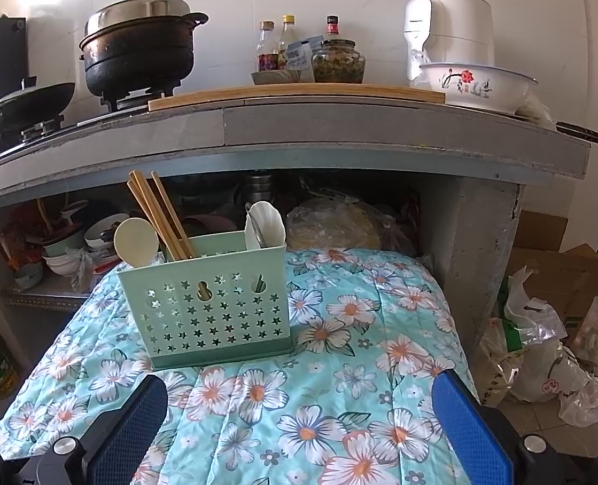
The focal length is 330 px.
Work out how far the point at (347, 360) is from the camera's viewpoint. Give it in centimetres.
36.4

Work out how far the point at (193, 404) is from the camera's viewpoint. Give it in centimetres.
31.8

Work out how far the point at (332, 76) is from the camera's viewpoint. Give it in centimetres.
71.6

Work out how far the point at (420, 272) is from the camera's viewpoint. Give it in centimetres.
54.5

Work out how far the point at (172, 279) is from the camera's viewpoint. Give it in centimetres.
32.8

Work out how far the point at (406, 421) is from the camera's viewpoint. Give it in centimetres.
28.1

